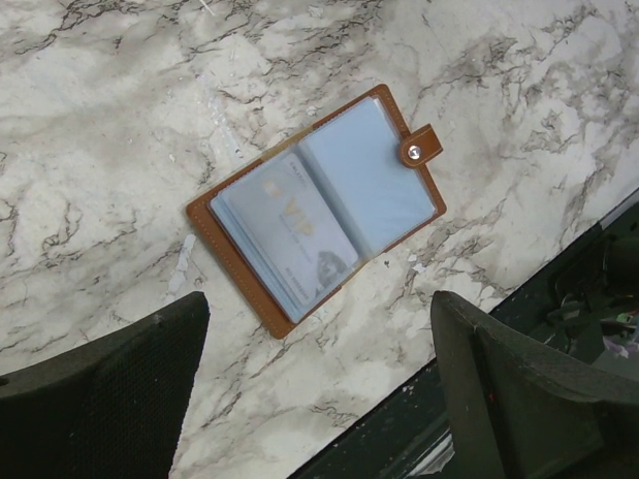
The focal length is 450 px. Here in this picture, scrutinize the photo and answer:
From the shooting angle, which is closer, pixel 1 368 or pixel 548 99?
pixel 1 368

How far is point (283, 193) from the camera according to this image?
285 mm

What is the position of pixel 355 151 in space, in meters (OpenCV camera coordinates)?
(0.024, -0.058, 0.297)

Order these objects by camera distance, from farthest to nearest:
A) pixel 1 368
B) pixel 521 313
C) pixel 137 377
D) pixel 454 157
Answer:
pixel 521 313
pixel 454 157
pixel 1 368
pixel 137 377

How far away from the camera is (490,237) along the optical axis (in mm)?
390

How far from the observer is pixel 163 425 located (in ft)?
0.368

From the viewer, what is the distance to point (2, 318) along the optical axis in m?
0.227

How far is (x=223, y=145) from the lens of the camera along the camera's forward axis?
0.278m

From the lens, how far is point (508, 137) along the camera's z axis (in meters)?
0.399

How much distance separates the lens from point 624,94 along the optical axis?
49.0 centimetres

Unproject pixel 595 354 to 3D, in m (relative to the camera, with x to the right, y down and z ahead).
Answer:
(0.296, 0.123, 0.461)

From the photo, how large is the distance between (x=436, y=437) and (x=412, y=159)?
22.7 centimetres

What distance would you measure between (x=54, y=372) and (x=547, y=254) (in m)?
0.440

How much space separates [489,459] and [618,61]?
21.73 inches

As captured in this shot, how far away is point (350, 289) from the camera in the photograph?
0.321m

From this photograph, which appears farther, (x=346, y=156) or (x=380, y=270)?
(x=380, y=270)

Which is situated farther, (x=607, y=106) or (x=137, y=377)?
(x=607, y=106)

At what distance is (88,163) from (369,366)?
22.6 centimetres

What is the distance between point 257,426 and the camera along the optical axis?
0.290 metres

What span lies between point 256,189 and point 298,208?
0.099 feet

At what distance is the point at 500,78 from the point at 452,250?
0.536ft

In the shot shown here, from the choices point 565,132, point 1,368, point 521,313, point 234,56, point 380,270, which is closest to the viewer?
point 1,368

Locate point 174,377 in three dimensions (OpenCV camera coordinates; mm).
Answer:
(-38, 36, 119)
